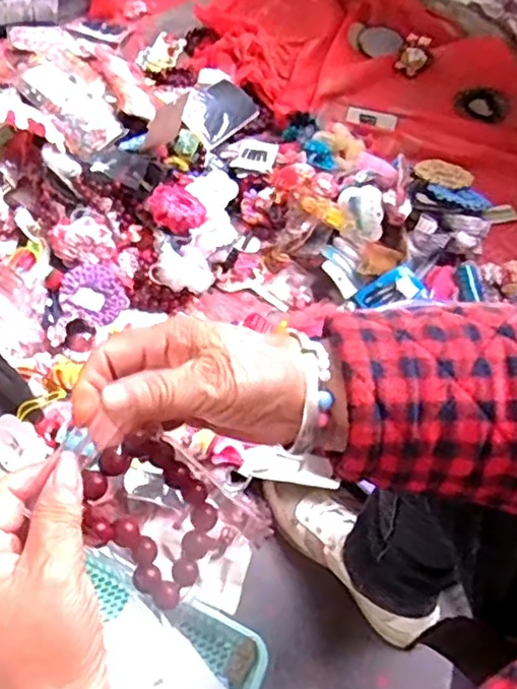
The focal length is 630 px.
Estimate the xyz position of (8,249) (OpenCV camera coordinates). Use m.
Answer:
(-0.402, -0.153, 0.960)

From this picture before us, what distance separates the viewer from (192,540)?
13.52 inches

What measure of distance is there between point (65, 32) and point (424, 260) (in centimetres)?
87.5

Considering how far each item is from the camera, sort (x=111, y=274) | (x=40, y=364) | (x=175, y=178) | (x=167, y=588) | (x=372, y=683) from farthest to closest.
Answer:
(x=175, y=178), (x=111, y=274), (x=40, y=364), (x=372, y=683), (x=167, y=588)

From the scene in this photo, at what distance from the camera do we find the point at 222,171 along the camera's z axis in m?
1.068

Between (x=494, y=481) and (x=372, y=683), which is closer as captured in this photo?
(x=494, y=481)

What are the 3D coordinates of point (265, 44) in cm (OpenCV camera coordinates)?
(0.9, -59.8, 123.9)

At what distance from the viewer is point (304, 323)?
941 millimetres

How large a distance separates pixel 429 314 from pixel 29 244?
77.1 cm

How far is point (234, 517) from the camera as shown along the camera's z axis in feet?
2.624

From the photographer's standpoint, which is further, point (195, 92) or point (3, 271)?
point (195, 92)

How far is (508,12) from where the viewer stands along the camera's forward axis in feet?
4.309

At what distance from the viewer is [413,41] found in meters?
1.341

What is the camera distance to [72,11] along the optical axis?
1.289m

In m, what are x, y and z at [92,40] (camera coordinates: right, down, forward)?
(-0.347, -0.636, 1.250)

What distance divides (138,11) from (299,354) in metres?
1.291

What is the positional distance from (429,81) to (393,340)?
1.114m

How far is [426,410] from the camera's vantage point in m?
0.318

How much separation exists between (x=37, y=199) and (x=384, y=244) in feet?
1.813

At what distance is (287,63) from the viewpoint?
1248 millimetres

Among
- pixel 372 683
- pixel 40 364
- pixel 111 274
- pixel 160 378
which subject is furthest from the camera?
pixel 111 274

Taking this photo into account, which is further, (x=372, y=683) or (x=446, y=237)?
(x=446, y=237)

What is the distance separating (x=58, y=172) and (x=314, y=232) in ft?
1.374
